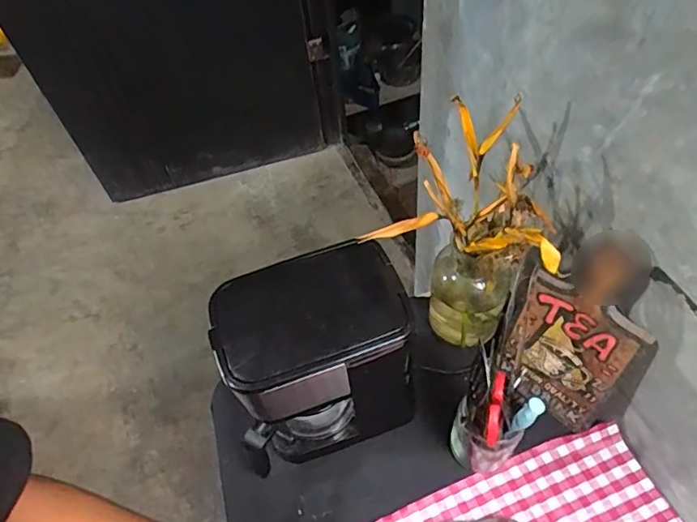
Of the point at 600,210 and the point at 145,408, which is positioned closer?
the point at 600,210

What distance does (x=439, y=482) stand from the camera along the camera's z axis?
2.192ft

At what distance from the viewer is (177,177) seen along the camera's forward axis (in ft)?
7.002

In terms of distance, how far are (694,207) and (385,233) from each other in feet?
0.955

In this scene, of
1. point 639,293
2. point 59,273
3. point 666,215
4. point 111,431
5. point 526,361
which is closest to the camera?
point 666,215

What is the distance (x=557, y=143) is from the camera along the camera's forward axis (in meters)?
0.606

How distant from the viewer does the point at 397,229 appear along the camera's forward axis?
1.948 ft

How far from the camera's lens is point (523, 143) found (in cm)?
65.7

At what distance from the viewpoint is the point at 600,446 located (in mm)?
681

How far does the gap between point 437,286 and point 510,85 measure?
0.278 meters

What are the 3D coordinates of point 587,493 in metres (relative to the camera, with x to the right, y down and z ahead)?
(0.297, 0.287, 0.651)

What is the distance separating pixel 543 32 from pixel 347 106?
80.69 inches

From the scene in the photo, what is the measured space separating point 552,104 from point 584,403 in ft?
1.197

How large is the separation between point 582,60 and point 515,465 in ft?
1.598

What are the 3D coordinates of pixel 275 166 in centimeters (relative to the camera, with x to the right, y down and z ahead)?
(-30.6, -39.3, 219.2)

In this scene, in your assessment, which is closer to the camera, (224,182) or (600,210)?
(600,210)

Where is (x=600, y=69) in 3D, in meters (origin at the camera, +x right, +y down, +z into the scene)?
(0.238, -0.180, 0.495)

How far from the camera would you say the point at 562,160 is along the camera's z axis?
0.606 meters

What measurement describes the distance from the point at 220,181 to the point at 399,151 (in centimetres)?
94.3

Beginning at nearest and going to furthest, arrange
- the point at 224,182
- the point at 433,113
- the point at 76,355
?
the point at 433,113, the point at 76,355, the point at 224,182

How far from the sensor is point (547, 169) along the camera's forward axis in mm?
643

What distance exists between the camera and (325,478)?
26.89 inches

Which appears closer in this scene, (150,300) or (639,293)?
(639,293)
